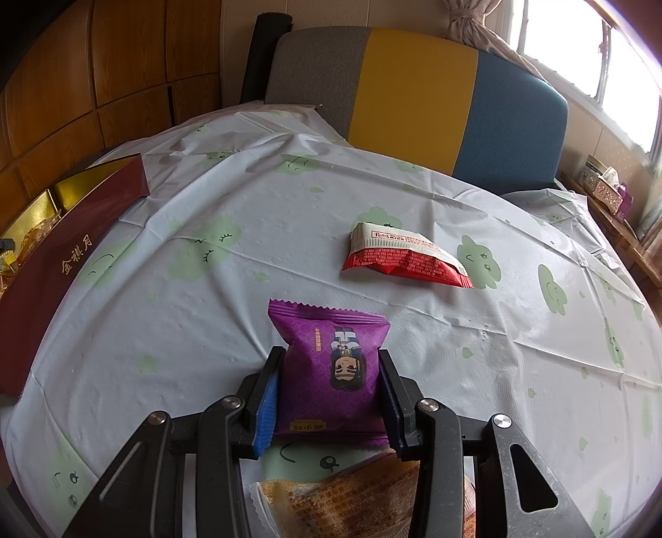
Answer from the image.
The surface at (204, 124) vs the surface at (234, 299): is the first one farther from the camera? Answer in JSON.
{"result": true}
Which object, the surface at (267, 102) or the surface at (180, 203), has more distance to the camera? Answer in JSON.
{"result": "surface at (267, 102)"}
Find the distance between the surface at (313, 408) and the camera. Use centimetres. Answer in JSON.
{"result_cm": 9}
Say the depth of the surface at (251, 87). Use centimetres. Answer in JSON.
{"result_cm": 81}
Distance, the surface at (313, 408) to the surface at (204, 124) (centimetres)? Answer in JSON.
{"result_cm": 51}
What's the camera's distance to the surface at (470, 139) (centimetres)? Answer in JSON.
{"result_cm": 62}
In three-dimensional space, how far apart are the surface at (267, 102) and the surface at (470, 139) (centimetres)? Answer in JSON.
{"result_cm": 76}
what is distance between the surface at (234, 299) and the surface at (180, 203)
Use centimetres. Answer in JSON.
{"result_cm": 14}
